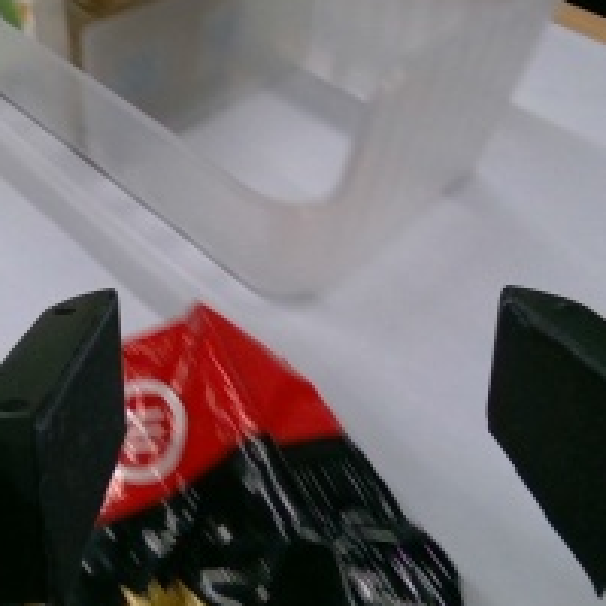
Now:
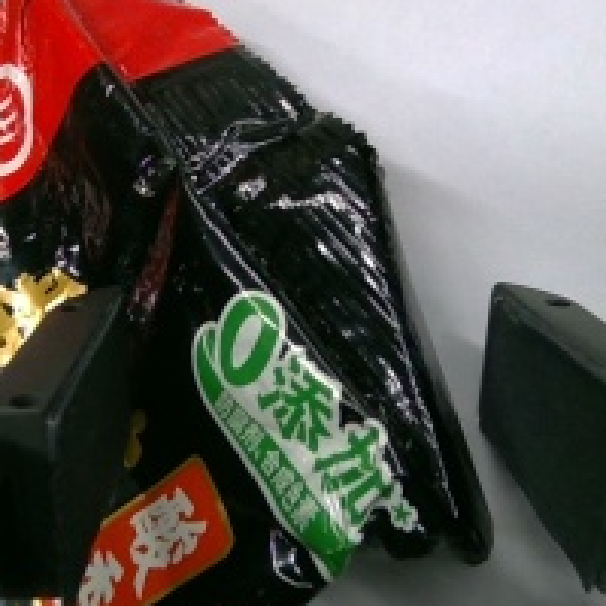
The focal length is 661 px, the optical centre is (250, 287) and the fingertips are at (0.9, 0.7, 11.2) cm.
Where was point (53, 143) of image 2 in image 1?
[200, 477]
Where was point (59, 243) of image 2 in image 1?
[190, 567]
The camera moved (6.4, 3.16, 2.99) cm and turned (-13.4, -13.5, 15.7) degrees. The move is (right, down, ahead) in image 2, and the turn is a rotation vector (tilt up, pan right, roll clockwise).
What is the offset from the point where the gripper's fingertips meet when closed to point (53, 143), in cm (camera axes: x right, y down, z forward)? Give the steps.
Same point in image 1: (200, 477)
Lens distortion: small
With the camera's turn undone = (200, 477) rotated by (13.4, 13.5, -15.7) degrees = (386, 306)
Shift in x = 386 - 53 = 333 px
Pixels from centre = 386 - 250 = 136 px
Depth = (focal length * move right - pixels from centre * move ahead) / shift = (661 * 6.4 - 136 * 2.99) / 333 = (4230.4 - 406.64) / 333 = 3823.76 / 333 = 11.5 cm
Right of the camera = (x - centre x) * depth / focal length = (53 - 250) * 11.5 / 661 = -3.4 cm
Down from the camera = (y - centre y) * depth / focal length = (143 - 287) * 11.5 / 661 = -2.5 cm
From the fingertips = (right, down, depth) - fingertips = (-3.4, -2.5, 11.5) - (0.9, 0.7, 11.2) = (-4.3, -3.2, 0.3) cm
Would the fingertips close on that exact spot? no
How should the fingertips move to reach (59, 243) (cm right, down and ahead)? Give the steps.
Same point in image 1: (190, 567)
Lens distortion: small
With the camera's turn undone = (190, 567) rotated by (13.4, 13.5, -15.7) degrees = (398, 387)
Shift in x = 398 - 59 = 339 px
Pixels from centre = 398 - 250 = 148 px
Depth = (focal length * move right - pixels from centre * move ahead) / shift = (661 * 6.4 - 148 * 2.99) / 339 = (4230.4 - 442.52) / 339 = 3787.88 / 339 = 11.2 cm
Right of the camera = (x - centre x) * depth / focal length = (59 - 250) * 11.2 / 661 = -3.2 cm
Down from the camera = (y - centre y) * depth / focal length = (243 - 287) * 11.2 / 661 = -0.7 cm
From the fingertips = (right, down, depth) - fingertips = (-3.2, -0.7, 11.2) - (0.9, 0.7, 11.2) = (-4.1, -1.4, 0.0) cm
Would the fingertips close on that exact spot? maybe
